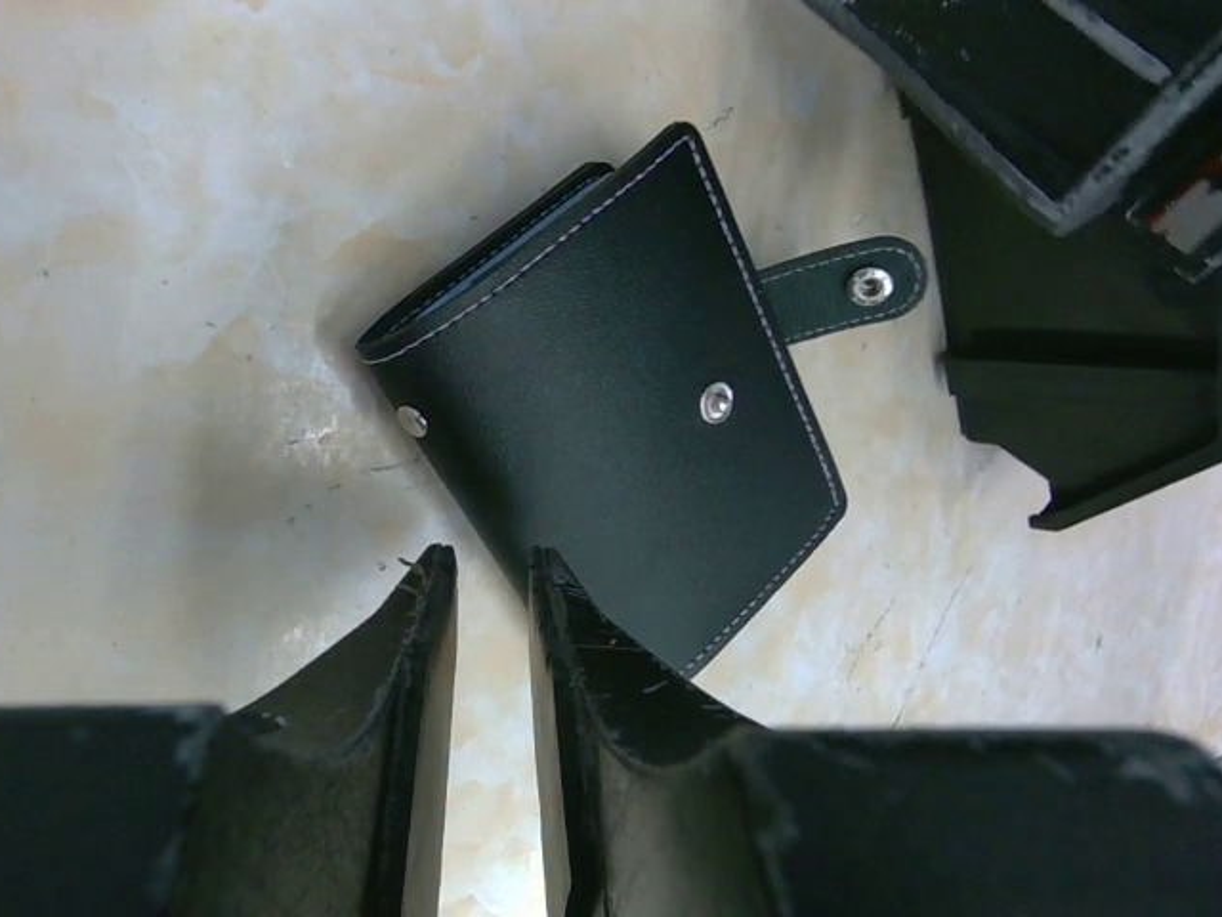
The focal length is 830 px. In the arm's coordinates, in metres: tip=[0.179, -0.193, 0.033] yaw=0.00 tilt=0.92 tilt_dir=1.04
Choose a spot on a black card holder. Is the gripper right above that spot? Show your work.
Black card holder: pixel (581, 363)
Going straight down, the gripper lands at: (427, 543)
Offset right in the picture ≈ 0.020 m
Offset up in the picture ≈ 0.037 m
Picture right, in the arm's axes = (cos(yaw), sin(yaw)) = (cos(0.00), sin(0.00)) = (1.000, 0.000)
Picture up, in the arm's axes = (-sin(yaw), cos(yaw)) = (0.000, 1.000)
Move = offset right × picture right + offset up × picture up = 0.020 × (1.000, 0.000) + 0.037 × (0.000, 1.000) = (0.020, 0.037) m
Goal = tip + move = (0.179, -0.193) + (0.020, 0.037) = (0.199, -0.156) m
Distance to move = √(0.020² + 0.037²) = 0.042 m
Lined up (within 0.02 m)? 0.042 ≥ 0.02, so no
